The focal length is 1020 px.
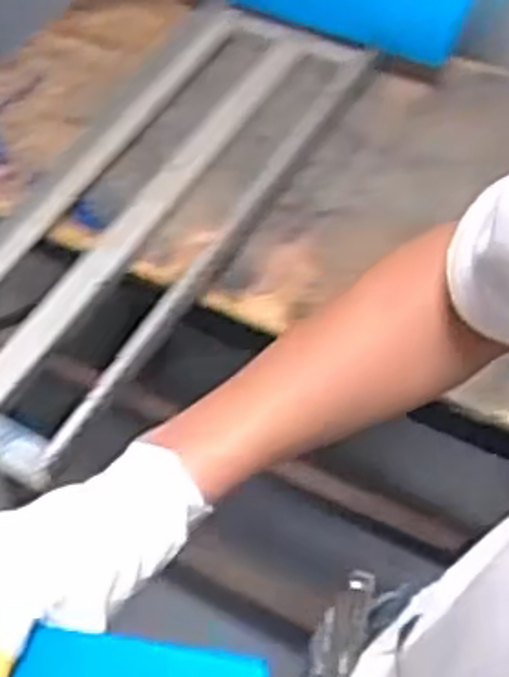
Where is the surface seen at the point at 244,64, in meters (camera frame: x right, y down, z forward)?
(-0.011, -0.281, 1.043)

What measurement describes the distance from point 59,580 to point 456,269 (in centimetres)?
21.5

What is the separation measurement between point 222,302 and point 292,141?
0.178 meters

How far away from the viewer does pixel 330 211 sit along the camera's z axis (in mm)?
927

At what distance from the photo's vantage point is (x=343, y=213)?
3.037ft

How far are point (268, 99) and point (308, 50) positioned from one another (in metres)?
0.081

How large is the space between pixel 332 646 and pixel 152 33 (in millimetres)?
744

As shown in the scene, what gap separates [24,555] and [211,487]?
0.089 m

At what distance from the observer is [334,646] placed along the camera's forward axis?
55.2cm

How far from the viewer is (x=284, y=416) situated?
0.470 meters

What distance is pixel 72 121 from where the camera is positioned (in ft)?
3.197

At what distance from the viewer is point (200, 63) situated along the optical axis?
3.411 feet

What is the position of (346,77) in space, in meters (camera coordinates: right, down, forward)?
(0.089, -0.256, 1.010)

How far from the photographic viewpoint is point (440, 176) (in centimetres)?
95.7

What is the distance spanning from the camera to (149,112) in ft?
3.273

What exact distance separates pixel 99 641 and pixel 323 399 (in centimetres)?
14.6

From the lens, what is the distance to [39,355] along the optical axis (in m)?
0.779

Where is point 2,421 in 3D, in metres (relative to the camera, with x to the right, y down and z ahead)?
(-0.189, 0.063, 0.752)
